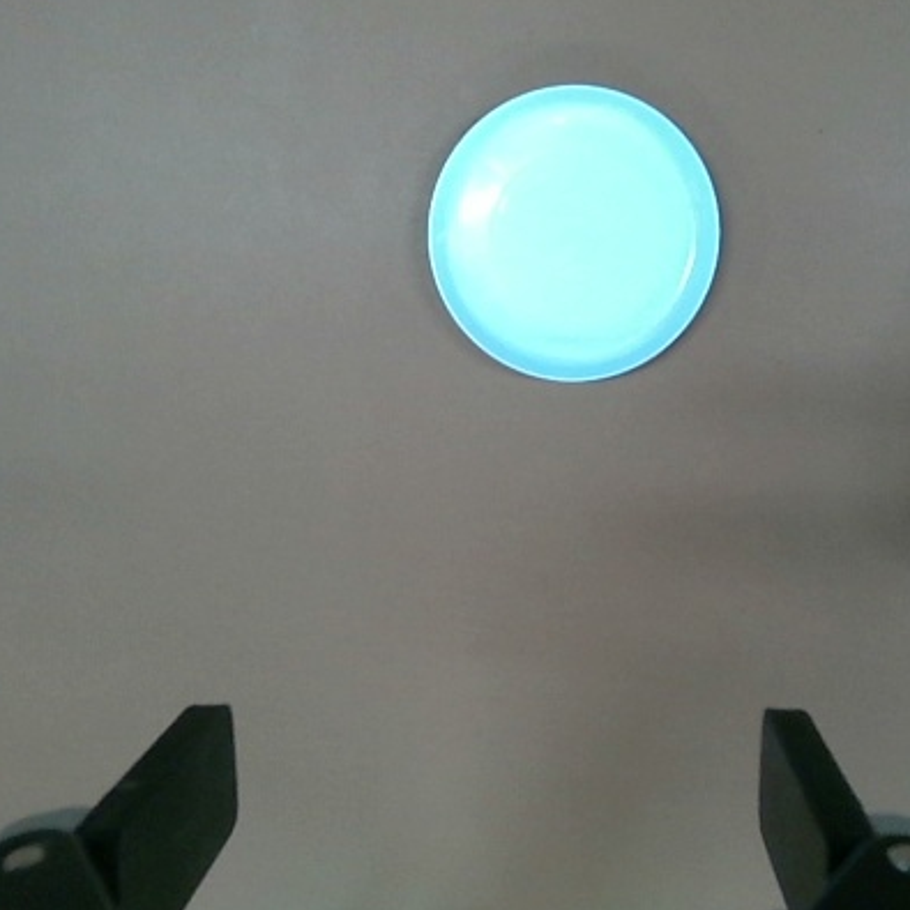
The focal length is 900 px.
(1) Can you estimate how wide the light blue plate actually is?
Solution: Just about 7.3 inches.
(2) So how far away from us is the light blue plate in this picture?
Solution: That's 22.8 inches.
